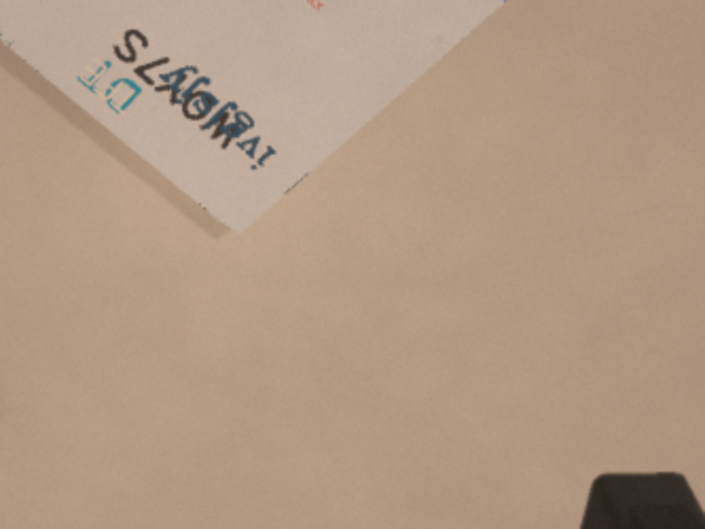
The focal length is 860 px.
Query: From where the camera is, is pixel (553,267) the more distant one compared to pixel (197,37)?
[A] Yes
[B] No
Result: A
Query: Find the distance between pixel (513,155) and the camera.
[A] 233 mm
[B] 356 mm
Result: B
Query: Depth to pixel (9,523), please.
[A] 240 mm
[B] 457 mm
Result: B
Query: Can you measure pixel (687,271) to pixel (9,523)?
[A] 369 mm
[B] 151 mm
[C] 236 mm
Result: A
Query: What is the Euclidean distance between pixel (197,37) and pixel (553,267)?
[A] 107 mm
[B] 328 mm
[C] 188 mm
Result: C
Query: Tell me the distance from the viewpoint to pixel (87,335).
[A] 755 mm
[B] 390 mm
[C] 202 mm
Result: B
